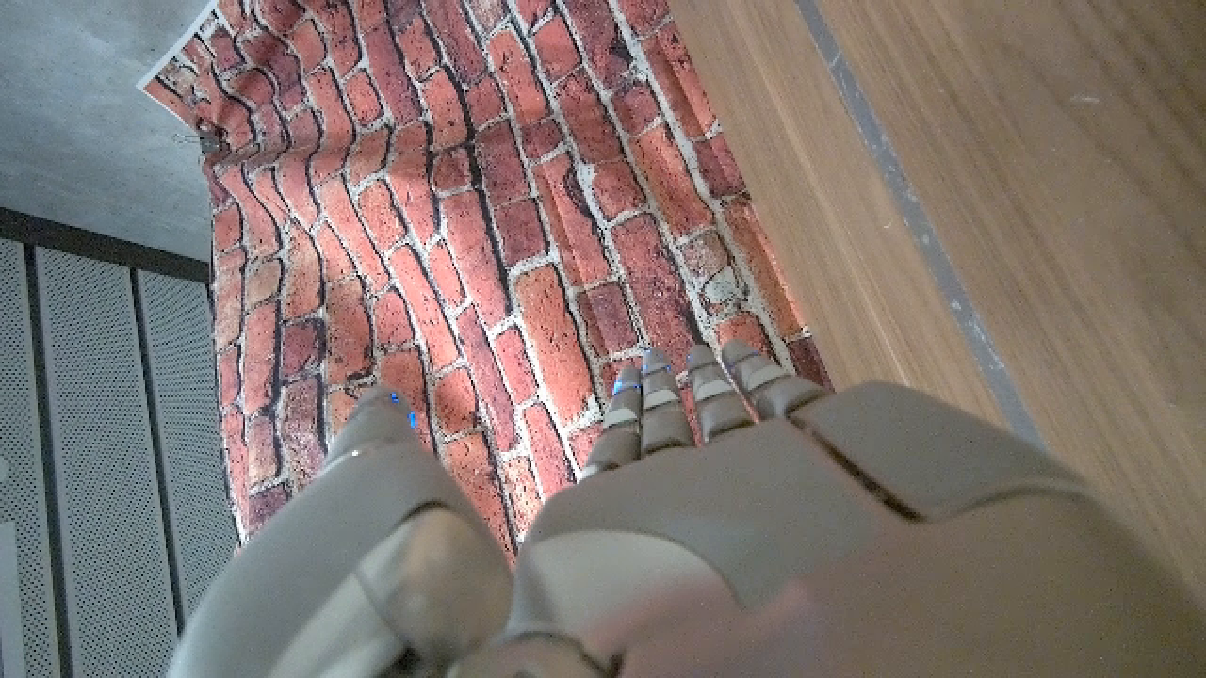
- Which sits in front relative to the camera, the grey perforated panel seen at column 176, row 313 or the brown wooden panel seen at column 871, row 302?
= brown wooden panel
